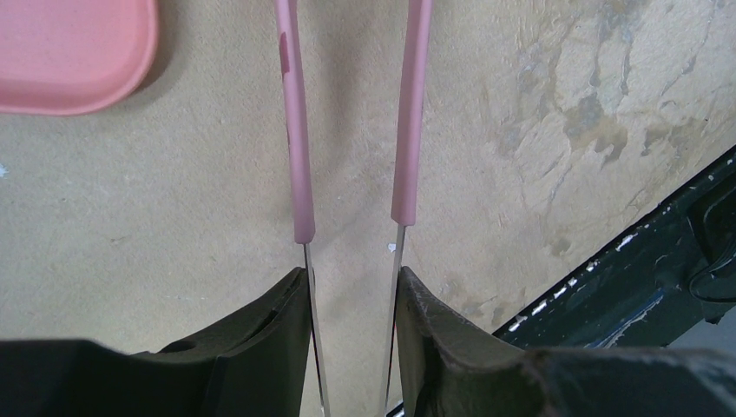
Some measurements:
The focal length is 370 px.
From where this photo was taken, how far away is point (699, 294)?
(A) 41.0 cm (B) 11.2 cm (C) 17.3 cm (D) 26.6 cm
D
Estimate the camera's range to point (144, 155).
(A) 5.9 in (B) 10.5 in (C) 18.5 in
A
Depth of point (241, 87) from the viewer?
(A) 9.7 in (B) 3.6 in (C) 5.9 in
C
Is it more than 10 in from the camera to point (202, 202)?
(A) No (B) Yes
A
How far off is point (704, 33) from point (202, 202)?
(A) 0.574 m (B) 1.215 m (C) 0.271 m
C
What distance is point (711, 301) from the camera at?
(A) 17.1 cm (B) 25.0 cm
B
